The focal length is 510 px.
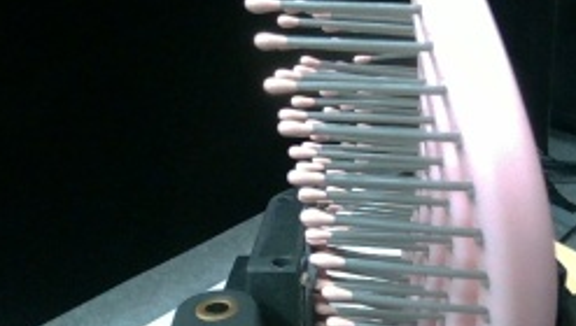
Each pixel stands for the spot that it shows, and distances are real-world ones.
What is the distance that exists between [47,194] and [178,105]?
350 millimetres

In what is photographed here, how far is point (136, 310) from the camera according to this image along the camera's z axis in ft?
4.499

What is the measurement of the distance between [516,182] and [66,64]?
3.773 feet

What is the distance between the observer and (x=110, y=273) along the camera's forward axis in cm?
133.3

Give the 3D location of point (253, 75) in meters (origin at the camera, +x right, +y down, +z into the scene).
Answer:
(-0.085, -0.219, 1.317)

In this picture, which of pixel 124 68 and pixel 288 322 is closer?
pixel 288 322

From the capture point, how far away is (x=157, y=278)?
1462mm

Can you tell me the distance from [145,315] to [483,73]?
4.621 feet

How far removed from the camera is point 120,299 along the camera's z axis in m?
1.430

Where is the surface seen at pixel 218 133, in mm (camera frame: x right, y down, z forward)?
(-176, -72, 1330)

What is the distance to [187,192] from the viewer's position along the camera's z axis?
1.356 meters

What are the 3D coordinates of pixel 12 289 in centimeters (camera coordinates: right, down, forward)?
(-63.8, 29.8, 121.0)

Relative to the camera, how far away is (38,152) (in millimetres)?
1118

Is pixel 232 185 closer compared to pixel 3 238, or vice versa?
pixel 3 238

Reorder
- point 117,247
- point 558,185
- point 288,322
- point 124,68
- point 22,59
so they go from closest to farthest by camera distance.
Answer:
1. point 288,322
2. point 22,59
3. point 124,68
4. point 117,247
5. point 558,185

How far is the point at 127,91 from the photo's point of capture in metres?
1.174

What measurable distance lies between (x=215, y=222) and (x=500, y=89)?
55.88 inches

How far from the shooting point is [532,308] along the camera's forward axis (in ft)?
0.197

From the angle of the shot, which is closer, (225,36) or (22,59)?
(22,59)

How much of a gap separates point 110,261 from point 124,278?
0.083m

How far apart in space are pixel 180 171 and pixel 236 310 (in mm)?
1274

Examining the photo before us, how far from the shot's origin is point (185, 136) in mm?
1288

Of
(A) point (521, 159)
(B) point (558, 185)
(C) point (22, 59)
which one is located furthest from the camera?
(B) point (558, 185)
